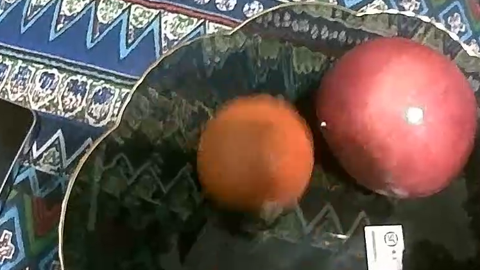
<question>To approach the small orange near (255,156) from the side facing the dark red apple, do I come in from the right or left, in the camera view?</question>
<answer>Right</answer>
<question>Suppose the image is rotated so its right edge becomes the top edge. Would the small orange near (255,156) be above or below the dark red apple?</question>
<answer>Below</answer>
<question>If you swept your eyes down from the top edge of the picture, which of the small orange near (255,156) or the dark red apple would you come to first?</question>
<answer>The dark red apple</answer>
